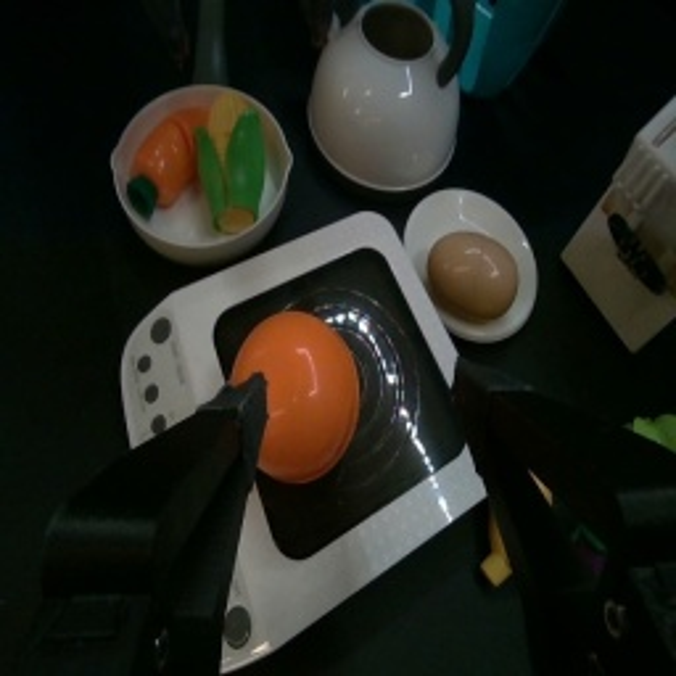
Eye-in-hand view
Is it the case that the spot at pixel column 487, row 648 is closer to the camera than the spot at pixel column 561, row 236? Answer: yes
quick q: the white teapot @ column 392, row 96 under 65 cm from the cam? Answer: yes
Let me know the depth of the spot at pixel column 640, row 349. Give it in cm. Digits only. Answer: 30.4
